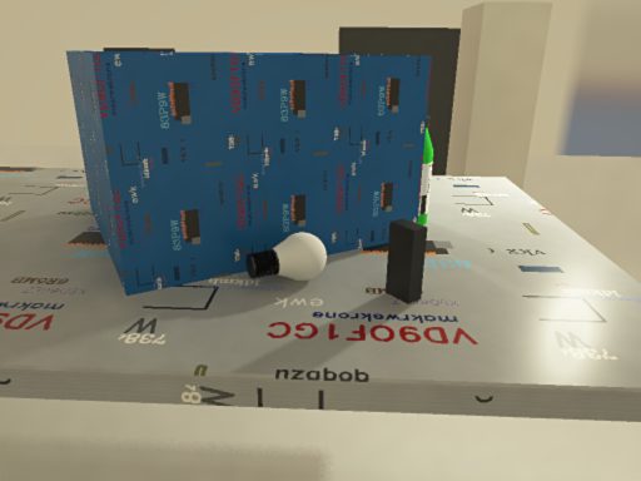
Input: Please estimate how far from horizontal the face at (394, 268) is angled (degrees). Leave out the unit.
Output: 90
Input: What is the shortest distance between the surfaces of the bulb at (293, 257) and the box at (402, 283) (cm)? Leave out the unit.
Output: 6
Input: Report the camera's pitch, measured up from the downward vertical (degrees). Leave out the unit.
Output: 69
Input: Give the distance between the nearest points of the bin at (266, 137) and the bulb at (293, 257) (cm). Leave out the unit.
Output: 2
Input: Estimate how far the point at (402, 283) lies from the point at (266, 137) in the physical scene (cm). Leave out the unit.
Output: 20
